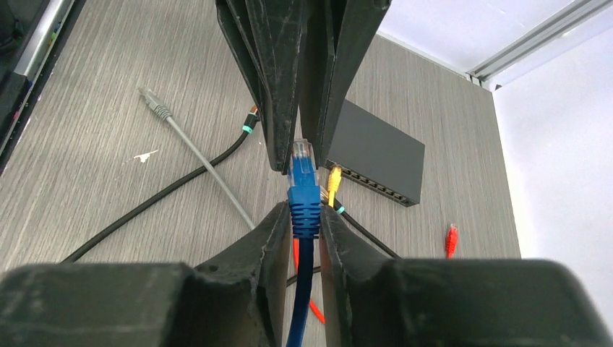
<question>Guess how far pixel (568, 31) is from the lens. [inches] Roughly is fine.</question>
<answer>Estimated at 22 in.</answer>
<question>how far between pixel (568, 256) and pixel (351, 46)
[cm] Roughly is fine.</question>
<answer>The distance is about 58 cm.</answer>
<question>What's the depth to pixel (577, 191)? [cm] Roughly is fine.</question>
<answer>Approximately 50 cm.</answer>
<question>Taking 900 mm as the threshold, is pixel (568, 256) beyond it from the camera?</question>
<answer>no</answer>
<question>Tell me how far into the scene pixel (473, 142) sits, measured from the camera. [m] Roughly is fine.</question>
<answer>I'd say 0.58 m.</answer>
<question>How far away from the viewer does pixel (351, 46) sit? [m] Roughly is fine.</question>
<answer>It's about 0.11 m away.</answer>
